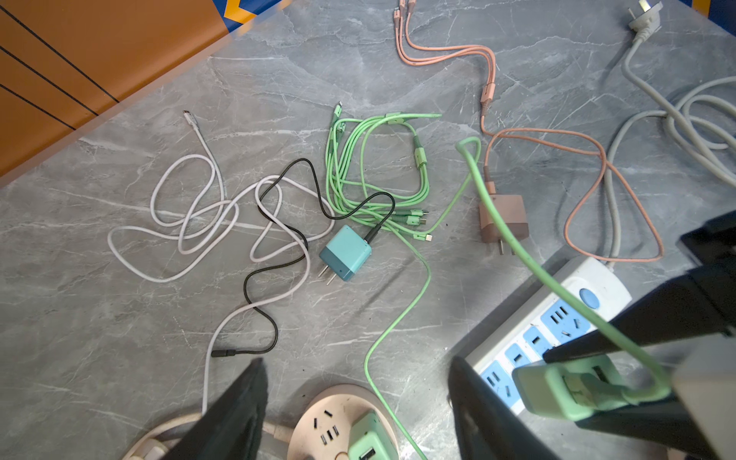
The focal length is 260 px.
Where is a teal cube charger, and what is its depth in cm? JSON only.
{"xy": [346, 251], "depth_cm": 27.5}
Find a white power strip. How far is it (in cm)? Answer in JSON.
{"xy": [545, 323], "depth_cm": 24.6}
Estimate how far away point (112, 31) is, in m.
0.343
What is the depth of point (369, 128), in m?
0.343
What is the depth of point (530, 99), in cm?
34.3
